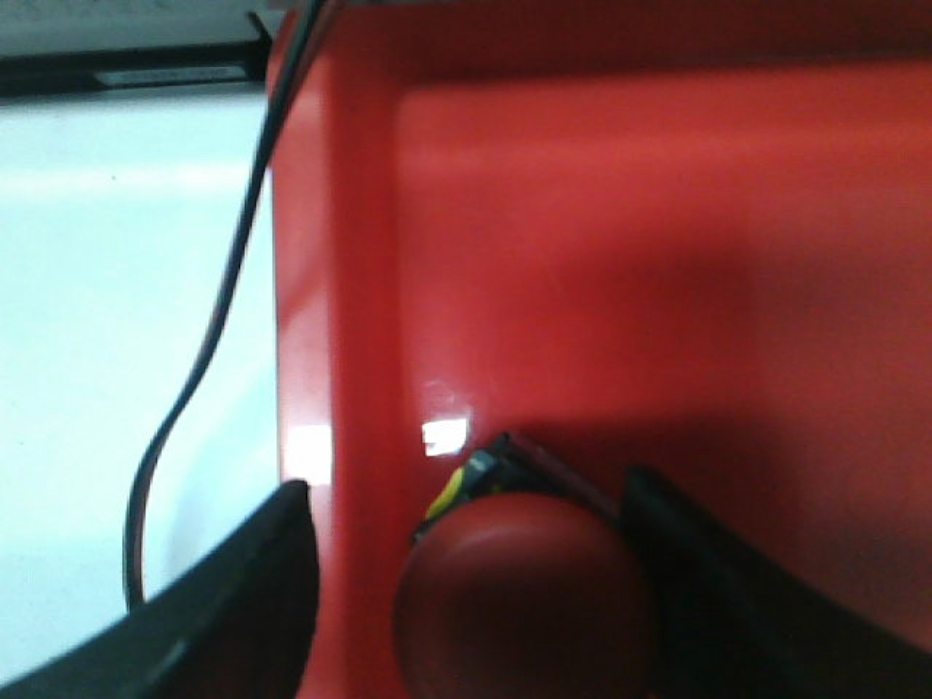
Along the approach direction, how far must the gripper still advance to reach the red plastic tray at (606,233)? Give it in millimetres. 84 millimetres forward.
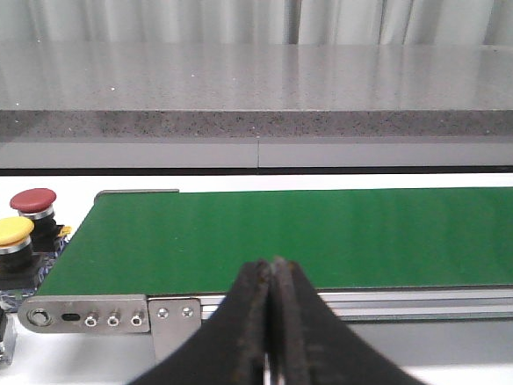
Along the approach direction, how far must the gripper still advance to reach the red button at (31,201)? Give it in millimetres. 268 millimetres forward.
